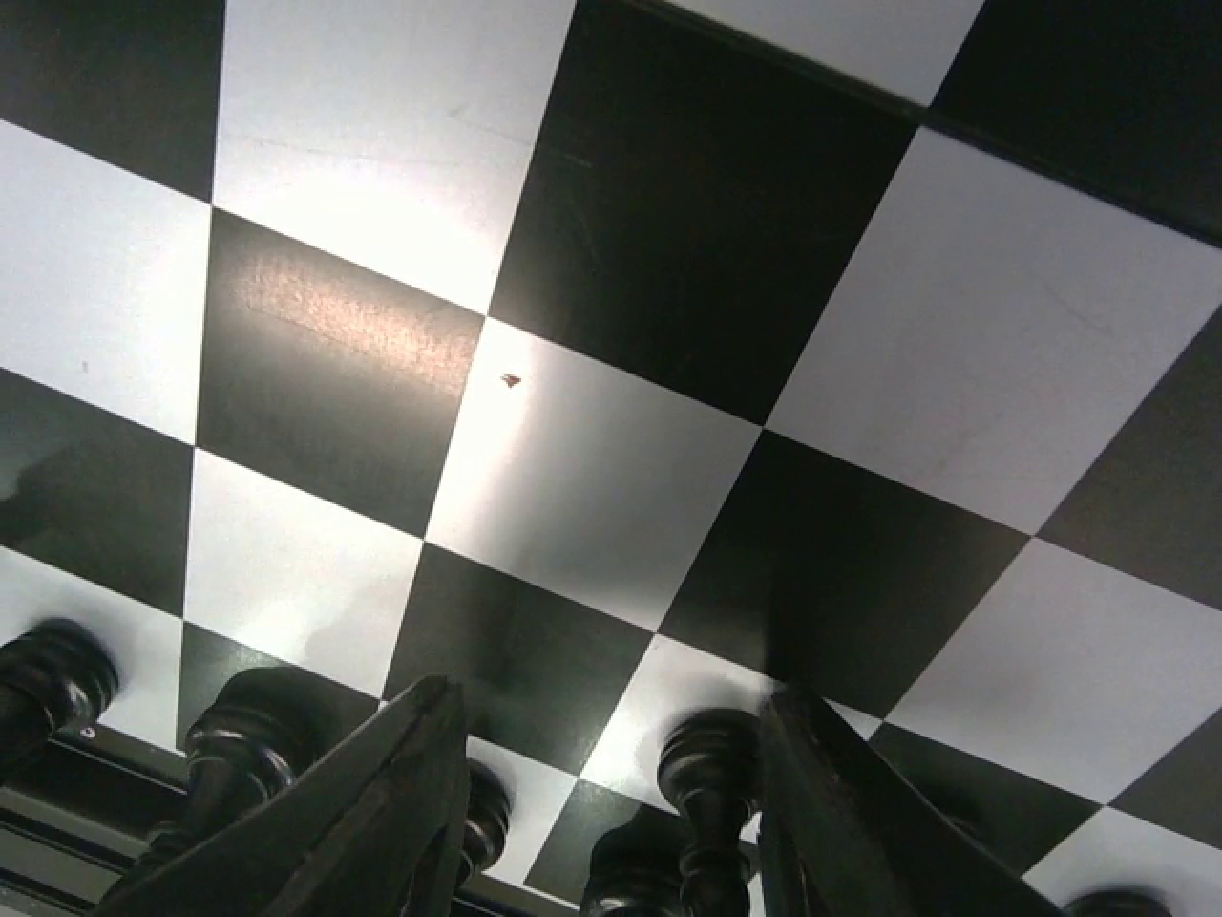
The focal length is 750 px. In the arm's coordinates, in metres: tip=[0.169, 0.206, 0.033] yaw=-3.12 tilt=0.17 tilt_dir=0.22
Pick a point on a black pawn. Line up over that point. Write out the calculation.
Black pawn: at (58, 673)
Spot straight below the gripper: (627, 689)
Error right in the image: about -0.086 m
Error up in the image: about -0.007 m (as if seen from straight overhead; perspective puts the point's pixel above the landing spot)
Image right, in the arm's axes = (cos(yaw), sin(yaw)) = (cos(-3.12), sin(-3.12)) = (-1.000, -0.022)
Image up, in the arm's axes = (-sin(yaw), cos(yaw)) = (0.022, -1.000)
Move = error right * image right + error up * image up = -0.086 * (-1.000, -0.022) + (-0.007) * (0.022, -1.000) = (0.086, 0.009) m
New position = tip + move = (0.169, 0.206) + (0.086, 0.009) = (0.255, 0.215) m
Length of the move = sqrt(0.086^2 + 0.009^2) = 0.086 m
Lined up already (within 0.02 m)? 0.086 >= 0.02, so no
